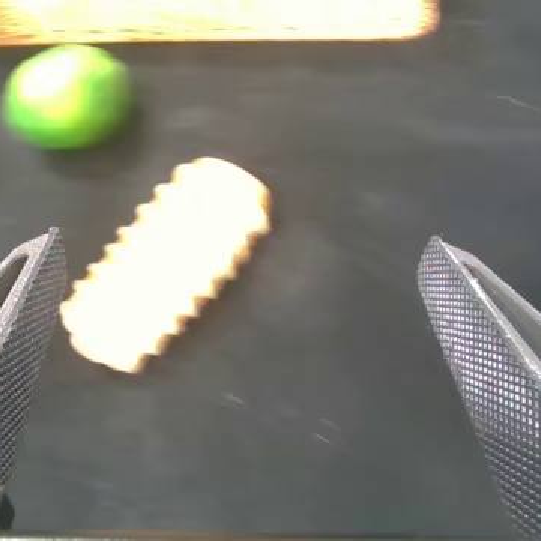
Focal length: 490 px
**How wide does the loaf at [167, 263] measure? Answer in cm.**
7.1 cm.

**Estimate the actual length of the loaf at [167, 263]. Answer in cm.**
15.4 cm.

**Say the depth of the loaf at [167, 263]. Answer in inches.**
11.6 in.

